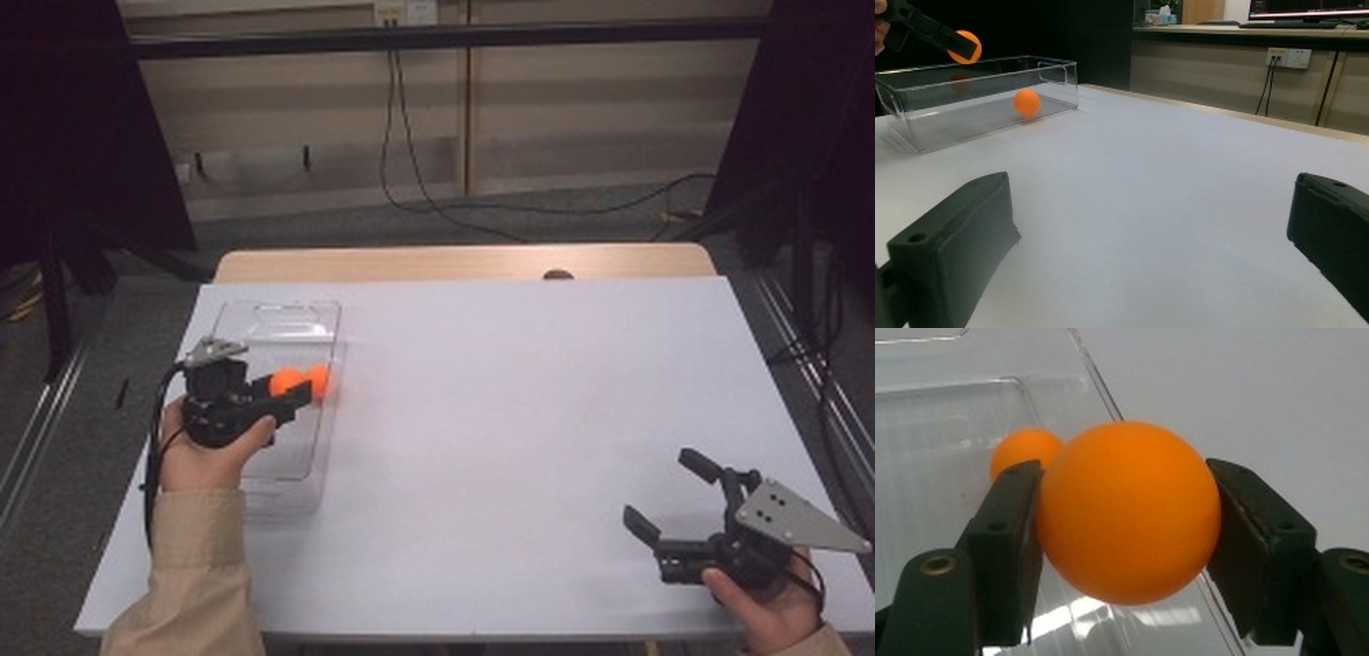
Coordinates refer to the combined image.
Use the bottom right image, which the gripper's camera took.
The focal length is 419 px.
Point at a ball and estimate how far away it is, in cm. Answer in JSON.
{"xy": [1127, 513], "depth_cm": 7.0}
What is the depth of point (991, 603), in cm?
7.3
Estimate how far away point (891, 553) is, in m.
0.189
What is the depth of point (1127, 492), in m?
0.070
